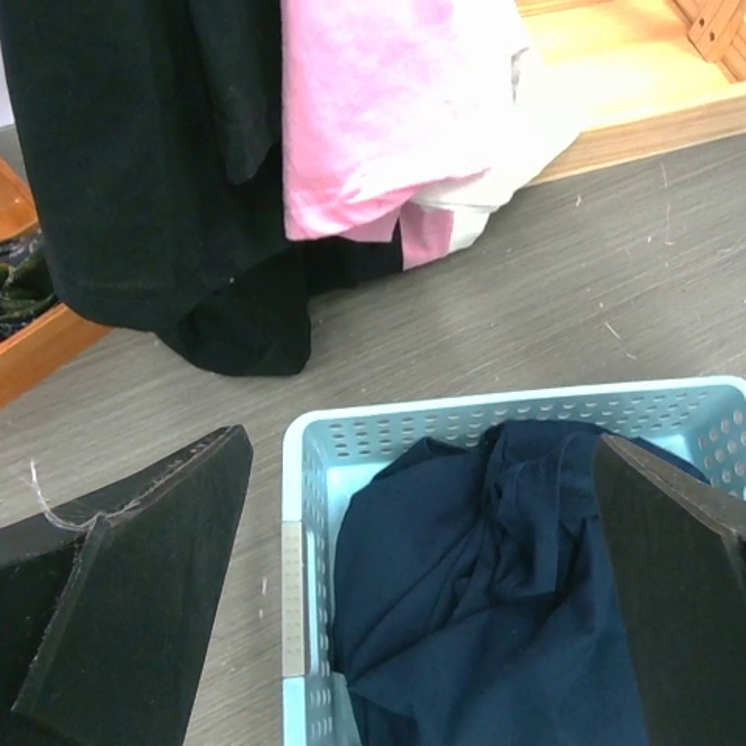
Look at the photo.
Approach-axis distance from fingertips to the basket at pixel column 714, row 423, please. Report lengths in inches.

6.1 inches

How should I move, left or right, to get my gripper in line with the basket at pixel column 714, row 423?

right

